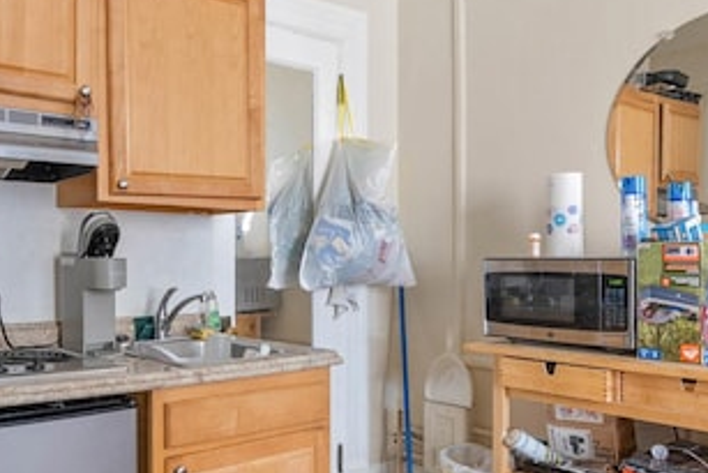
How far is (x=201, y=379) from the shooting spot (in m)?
1.71

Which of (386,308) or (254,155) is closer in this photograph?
(254,155)

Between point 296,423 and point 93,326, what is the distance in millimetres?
662

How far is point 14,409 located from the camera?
1367 mm

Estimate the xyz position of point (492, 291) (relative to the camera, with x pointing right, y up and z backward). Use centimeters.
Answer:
(46, -20, -261)

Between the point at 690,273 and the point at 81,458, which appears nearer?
the point at 81,458

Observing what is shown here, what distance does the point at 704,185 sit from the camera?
2.59m

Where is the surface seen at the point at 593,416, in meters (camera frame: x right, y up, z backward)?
(0.76, -0.61, -2.51)

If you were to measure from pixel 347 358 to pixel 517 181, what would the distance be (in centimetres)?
102

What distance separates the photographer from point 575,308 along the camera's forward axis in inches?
93.5

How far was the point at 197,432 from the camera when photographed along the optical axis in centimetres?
170

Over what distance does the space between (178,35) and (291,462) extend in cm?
129

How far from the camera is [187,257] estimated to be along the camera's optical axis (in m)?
2.44

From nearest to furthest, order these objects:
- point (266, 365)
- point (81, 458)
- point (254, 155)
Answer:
1. point (81, 458)
2. point (266, 365)
3. point (254, 155)

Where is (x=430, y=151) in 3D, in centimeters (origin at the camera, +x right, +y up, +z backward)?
(31, 38, -332)

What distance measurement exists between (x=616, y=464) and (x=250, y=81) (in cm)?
171

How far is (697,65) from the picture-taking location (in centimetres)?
265

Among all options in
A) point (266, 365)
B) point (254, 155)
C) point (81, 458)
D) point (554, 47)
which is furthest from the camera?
point (554, 47)

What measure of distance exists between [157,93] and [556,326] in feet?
4.79

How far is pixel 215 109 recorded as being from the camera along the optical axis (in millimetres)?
2143

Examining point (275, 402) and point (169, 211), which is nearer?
point (275, 402)

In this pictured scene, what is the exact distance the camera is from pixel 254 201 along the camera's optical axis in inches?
89.6

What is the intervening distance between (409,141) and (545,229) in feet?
2.54
